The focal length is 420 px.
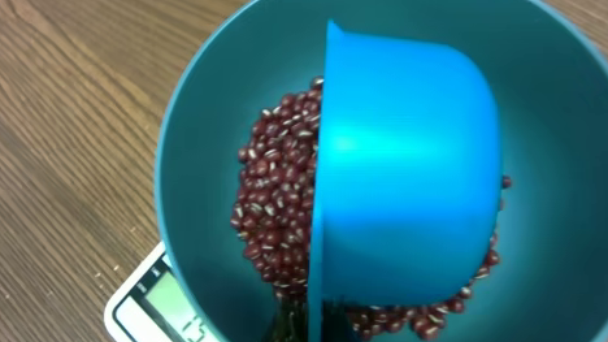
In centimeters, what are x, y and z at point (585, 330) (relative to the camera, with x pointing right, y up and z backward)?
(8.5, -4.8, -12.3)

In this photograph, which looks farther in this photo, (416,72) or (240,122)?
(240,122)

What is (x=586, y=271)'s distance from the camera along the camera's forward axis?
0.462 feet

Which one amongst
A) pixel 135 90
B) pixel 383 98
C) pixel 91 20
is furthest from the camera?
pixel 91 20

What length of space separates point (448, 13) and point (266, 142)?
98 mm

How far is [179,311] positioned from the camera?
0.704 ft

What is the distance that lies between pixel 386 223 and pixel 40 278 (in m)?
0.228

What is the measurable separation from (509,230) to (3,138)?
302 millimetres

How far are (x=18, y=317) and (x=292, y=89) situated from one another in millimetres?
196

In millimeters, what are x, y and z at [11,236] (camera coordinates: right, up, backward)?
(-172, -38, -252)

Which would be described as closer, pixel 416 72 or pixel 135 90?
pixel 416 72

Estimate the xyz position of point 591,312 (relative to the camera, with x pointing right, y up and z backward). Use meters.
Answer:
(0.090, -0.044, -0.127)

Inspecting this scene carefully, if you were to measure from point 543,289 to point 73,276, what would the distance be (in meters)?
0.238

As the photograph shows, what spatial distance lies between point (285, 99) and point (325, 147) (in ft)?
0.387

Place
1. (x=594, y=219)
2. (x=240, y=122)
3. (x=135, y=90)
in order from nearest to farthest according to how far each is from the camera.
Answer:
1. (x=594, y=219)
2. (x=240, y=122)
3. (x=135, y=90)

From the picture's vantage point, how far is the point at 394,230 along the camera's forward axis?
9.6 centimetres

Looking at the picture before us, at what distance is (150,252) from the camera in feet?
0.795

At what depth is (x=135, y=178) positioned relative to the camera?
25.8cm

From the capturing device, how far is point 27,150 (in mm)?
270

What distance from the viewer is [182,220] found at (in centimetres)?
15.4

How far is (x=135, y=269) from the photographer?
0.240m

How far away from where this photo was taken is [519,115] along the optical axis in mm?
187

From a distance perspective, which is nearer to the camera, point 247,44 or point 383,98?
point 383,98
